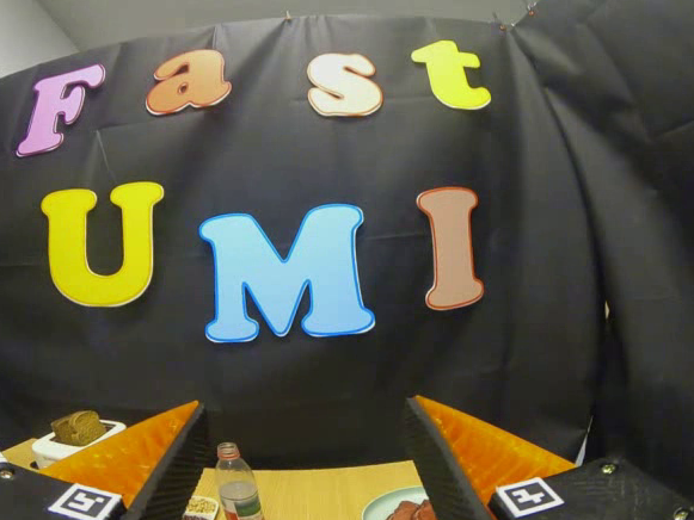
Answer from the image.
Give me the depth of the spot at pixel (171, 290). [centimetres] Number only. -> 74.8
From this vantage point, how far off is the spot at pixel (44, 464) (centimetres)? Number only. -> 39.4
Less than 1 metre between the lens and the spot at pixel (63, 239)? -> yep
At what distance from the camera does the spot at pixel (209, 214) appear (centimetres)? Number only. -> 77.5
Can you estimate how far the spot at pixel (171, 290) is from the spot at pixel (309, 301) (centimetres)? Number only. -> 29.6
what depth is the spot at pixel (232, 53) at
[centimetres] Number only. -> 85.1
